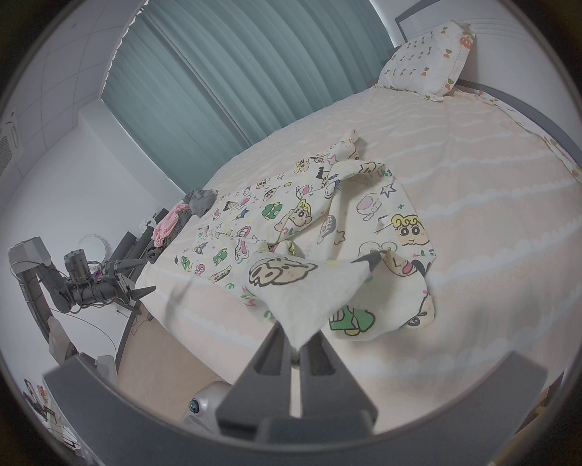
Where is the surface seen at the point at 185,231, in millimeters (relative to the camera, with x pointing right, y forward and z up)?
(-519, 693, 12)

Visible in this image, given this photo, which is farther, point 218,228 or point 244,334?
point 218,228

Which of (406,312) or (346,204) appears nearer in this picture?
(406,312)

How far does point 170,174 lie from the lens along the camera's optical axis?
2052 mm

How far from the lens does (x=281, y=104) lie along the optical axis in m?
1.236

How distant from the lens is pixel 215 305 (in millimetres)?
240

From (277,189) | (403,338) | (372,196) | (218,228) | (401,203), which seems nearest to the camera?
(403,338)

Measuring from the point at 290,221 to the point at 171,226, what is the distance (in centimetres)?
83.5

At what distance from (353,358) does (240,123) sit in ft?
6.332

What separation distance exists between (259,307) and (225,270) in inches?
4.51

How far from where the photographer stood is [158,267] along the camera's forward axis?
60.8 cm

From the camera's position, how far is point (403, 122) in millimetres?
286

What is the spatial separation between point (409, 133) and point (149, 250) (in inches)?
50.96

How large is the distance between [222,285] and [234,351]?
0.098 metres

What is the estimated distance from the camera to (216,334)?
0.202m

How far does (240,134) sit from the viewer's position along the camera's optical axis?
152.0cm

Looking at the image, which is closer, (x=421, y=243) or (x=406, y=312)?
(x=406, y=312)

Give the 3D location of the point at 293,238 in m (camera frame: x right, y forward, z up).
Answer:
(0.005, 0.242, -0.007)

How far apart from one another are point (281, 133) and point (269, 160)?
1.974ft

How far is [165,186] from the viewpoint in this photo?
6.748 ft

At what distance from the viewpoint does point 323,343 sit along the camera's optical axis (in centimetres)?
6.2

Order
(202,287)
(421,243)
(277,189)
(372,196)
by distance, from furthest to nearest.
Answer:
(277,189)
(202,287)
(372,196)
(421,243)

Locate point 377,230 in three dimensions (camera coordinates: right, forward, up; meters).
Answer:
(0.105, 0.175, 0.004)
